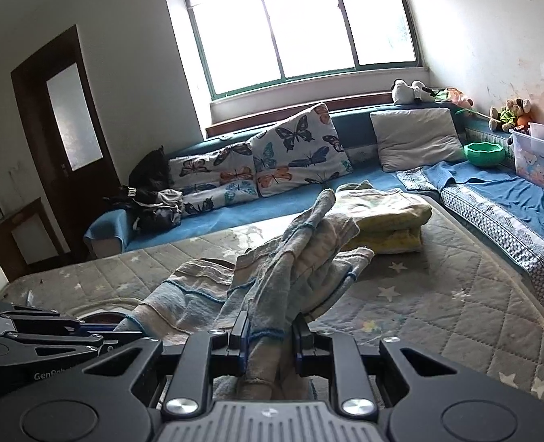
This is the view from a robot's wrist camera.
Give me the depth of the surface at <265, 174>.
A: 13.26m B: 3.58m C: 6.89m D: 1.86m
D
Tell me whether the surface at <246, 146> is closer to the camera than the surface at <296, 60>.
A: Yes B: No
A
Estimate depth: the surface at <12, 215>.
A: 1.13m B: 0.66m C: 1.93m D: 3.28m
C
How far into the scene is the surface at <218, 192>, counting from the camera?
A: 3.31m B: 1.79m
B
